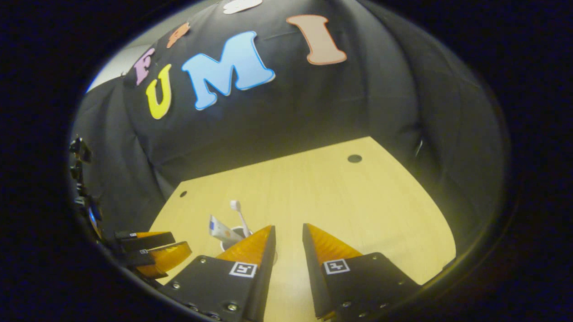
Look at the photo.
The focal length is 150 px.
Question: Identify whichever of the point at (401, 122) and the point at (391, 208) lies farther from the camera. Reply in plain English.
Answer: Out of the point at (401, 122) and the point at (391, 208), the one further from the camera is the point at (401, 122).

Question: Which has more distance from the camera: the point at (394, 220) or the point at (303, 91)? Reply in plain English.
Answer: Between the point at (303, 91) and the point at (394, 220), the object deeper in the scene is the point at (303, 91).

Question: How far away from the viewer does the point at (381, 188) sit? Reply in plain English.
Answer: The estimated depth of the point at (381, 188) from the camera is 334 millimeters.

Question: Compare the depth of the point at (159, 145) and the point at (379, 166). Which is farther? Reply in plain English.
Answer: Of the point at (159, 145) and the point at (379, 166), the one with the larger depth is the point at (159, 145).

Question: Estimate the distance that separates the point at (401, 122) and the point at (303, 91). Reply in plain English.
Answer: A string stretched from the point at (401, 122) to the point at (303, 91) would measure 432 millimeters.

